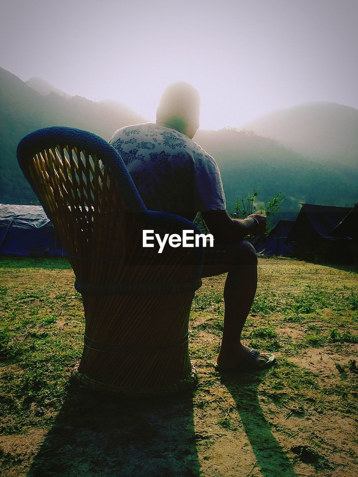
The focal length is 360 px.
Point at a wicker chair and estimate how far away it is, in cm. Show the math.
Location: (116, 264)
Edges: (59, 127), (166, 392)
Size in pixels = √((166 − 59)² + (392 − 127)²) = 286 px
Real size ≈ 107.3 cm
Distance = focal length × real size / size in pixels = 360 × 107.3 / 286 = 135.1 cm
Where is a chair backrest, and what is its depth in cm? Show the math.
Location: (97, 207)
Edges: (31, 134), (162, 280)
Size in pixels = √((162 − 31)² + (280 − 134)²) = 196 px
Real size ≈ 69.4 cm
Distance = focal length × real size / size in pixels = 360 × 69.4 / 196 = 127.5 cm
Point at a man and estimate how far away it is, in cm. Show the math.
Location: (189, 196)
Edges: (160, 100), (265, 365)
Size in pixels = √((265 − 160)² + (365 − 100)²) = 285 px
Real size ≈ 119.5 cm
Distance = focal length × real size / size in pixels = 360 × 119.5 / 285 = 150.9 cm
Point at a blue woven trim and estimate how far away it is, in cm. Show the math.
Location: (115, 170)
Edges: (38, 130), (203, 249)
Size in pixels = √((203 − 38)² + (249 − 130)²) = 203 px
Real size ≈ 66.8 cm
Distance = focal length × real size / size in pixels = 360 × 66.8 / 203 = 118.5 cm
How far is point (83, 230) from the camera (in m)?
1.35
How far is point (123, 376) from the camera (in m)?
1.40
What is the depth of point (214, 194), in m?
1.43
